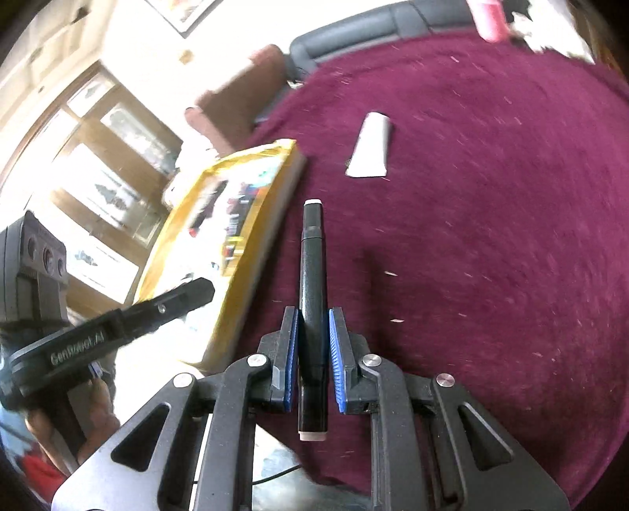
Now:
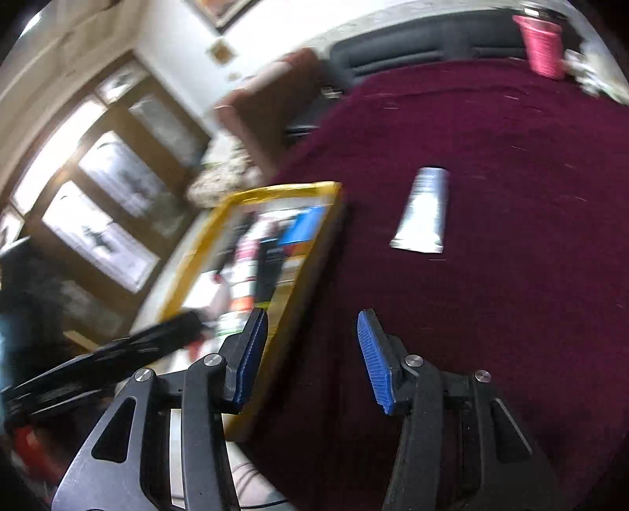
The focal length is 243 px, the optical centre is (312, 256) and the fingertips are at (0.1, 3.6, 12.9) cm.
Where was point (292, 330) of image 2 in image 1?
[263, 259]
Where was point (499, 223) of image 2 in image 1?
[436, 147]
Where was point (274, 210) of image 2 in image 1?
[241, 174]
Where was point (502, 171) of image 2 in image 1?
[441, 112]
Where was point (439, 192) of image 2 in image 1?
[384, 132]
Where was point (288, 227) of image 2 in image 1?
[253, 184]
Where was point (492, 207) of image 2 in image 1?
[431, 137]
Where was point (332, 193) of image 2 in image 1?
[290, 148]
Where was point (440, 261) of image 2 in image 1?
[384, 182]
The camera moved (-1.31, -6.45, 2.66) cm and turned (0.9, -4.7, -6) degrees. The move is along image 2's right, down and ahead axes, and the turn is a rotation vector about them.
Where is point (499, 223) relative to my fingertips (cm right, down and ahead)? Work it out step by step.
In image 1: (436, 147)
Lens distortion: too large to triangulate
Depth by eye ≈ 16.9 cm
Right of the camera ≈ 16.9 cm
Down from the camera ≈ -3.0 cm
From the fingertips = (right, down, depth) - fingertips = (16.9, -3.0, 16.9) - (0.1, 3.6, 12.9) = (16.8, -6.6, 4.0) cm
Between the fingers? no
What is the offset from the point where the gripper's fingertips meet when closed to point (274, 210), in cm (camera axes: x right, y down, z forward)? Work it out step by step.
In image 1: (241, 174)
Lens distortion: too large to triangulate
Depth by eye ≈ 33.9 cm
Right of the camera ≈ -5.4 cm
Down from the camera ≈ -6.6 cm
From the fingertips = (right, down, depth) - fingertips = (-5.4, -6.6, 33.9) - (0.1, 3.6, 12.9) = (-5.5, -10.2, 21.0) cm
Between the fingers? no
